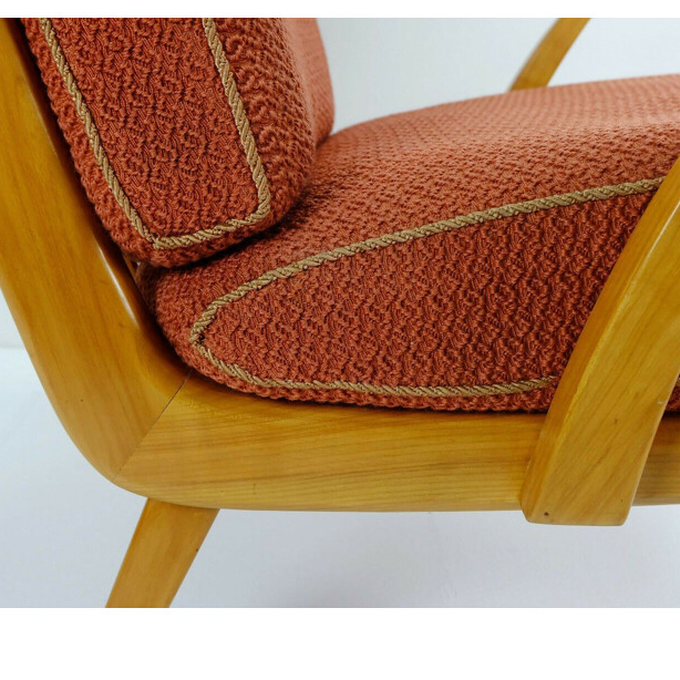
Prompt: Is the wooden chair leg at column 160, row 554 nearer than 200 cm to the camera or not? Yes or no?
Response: yes

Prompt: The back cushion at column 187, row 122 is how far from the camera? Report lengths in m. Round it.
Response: ~0.62 m

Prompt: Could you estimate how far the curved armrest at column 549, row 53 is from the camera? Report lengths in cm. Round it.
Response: ~116 cm

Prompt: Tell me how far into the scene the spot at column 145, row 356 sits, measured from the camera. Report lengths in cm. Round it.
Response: ~68 cm

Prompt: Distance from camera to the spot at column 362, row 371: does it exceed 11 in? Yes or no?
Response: yes

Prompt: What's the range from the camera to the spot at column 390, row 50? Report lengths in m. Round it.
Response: ~1.59 m

